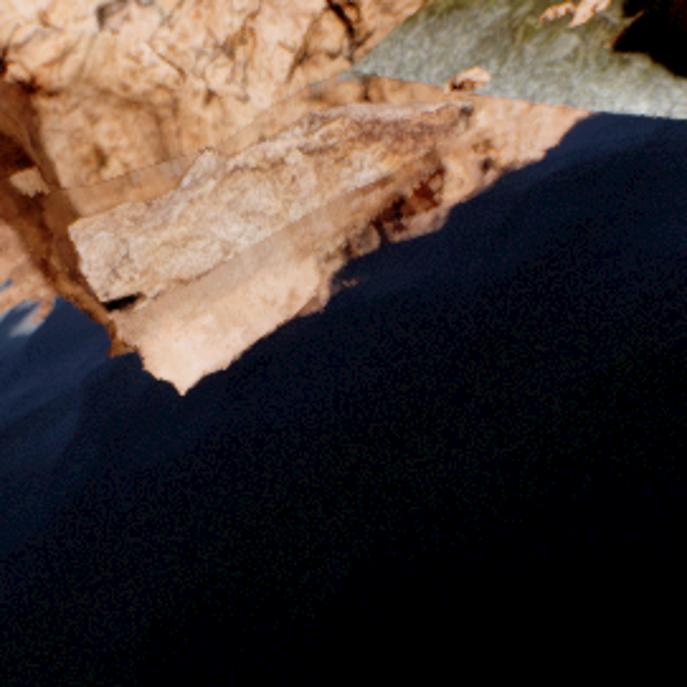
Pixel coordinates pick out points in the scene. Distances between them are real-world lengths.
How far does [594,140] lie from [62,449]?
15.7 m

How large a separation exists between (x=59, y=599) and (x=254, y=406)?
5760 millimetres

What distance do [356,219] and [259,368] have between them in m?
6.89

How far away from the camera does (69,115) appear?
35.6 metres

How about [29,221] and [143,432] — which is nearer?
[143,432]

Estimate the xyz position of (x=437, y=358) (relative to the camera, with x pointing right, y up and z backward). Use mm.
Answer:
(1818, -388, -16793)

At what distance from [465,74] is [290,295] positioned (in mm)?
12897

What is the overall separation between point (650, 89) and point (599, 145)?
258cm

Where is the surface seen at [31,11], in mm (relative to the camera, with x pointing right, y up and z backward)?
(-13840, 14392, -36603)

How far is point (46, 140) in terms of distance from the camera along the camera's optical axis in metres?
36.5

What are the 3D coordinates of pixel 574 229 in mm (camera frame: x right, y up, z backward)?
(5037, 2408, -19427)

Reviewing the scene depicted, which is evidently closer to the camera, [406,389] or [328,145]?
[406,389]

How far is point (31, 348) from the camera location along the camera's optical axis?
23.7 m

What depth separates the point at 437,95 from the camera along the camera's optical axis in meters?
30.3

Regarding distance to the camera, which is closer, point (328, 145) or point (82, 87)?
point (328, 145)

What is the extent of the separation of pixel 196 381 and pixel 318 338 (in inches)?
120

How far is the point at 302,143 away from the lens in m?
25.3

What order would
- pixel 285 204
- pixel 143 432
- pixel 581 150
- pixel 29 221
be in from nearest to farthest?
pixel 143 432, pixel 581 150, pixel 285 204, pixel 29 221

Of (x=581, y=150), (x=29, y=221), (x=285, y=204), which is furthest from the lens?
(x=29, y=221)

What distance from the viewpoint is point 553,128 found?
24.5 meters

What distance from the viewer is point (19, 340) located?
80.2 feet

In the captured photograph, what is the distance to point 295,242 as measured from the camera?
78.1ft

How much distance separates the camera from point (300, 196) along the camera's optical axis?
2528cm
